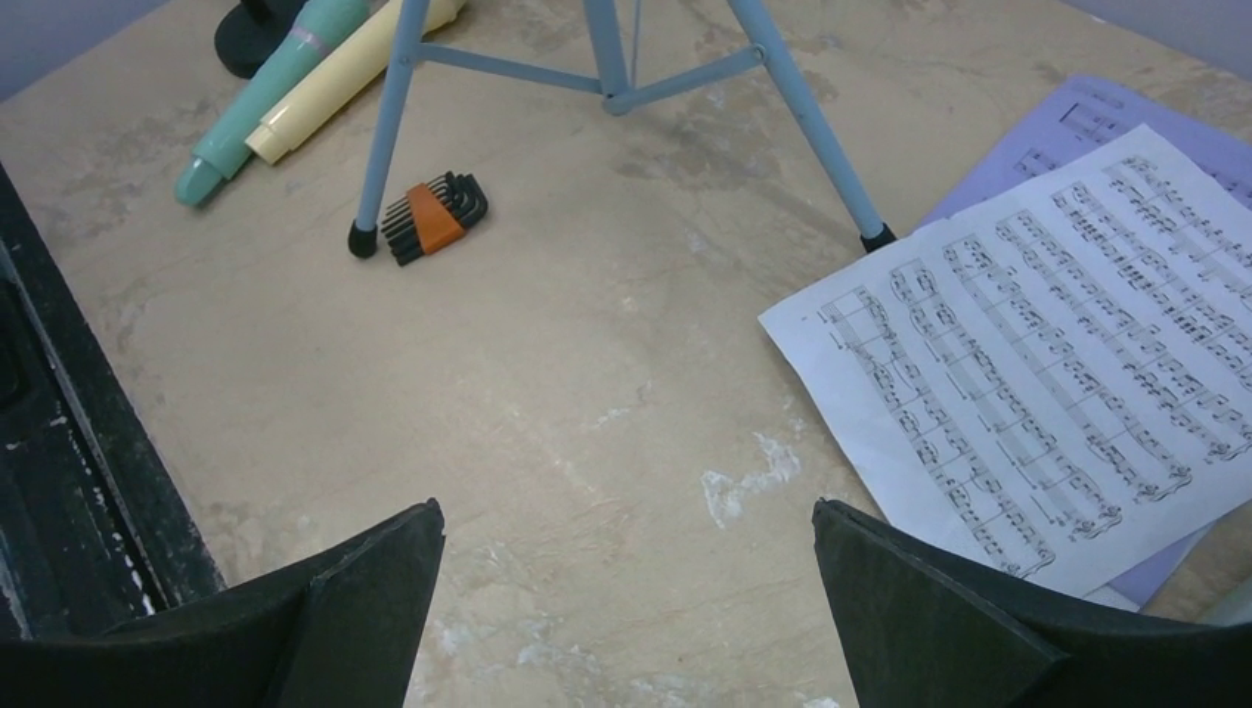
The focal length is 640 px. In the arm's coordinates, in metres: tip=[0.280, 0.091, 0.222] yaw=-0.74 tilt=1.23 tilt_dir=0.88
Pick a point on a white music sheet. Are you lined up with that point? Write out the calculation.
White music sheet: at (1019, 353)
Where the gripper would land if lowered vertically: (685, 621)
Offset right in the image: about 0.198 m
Offset up in the image: about 0.138 m
Image right, in the arm's axes = (cos(yaw), sin(yaw)) = (cos(-0.74), sin(-0.74)) = (0.738, -0.674)
Image up, in the arm's axes = (-sin(yaw), cos(yaw)) = (0.674, 0.738)
Move = offset right * image right + offset up * image up = 0.198 * (0.738, -0.674) + 0.138 * (0.674, 0.738) = (0.239, -0.032) m
New position = tip + move = (0.280, 0.091) + (0.239, -0.032) = (0.519, 0.059) m
Length of the move = sqrt(0.239^2 + (-0.032)^2) = 0.241 m
Lined up (within 0.02 m)? 0.241 >= 0.02, so no
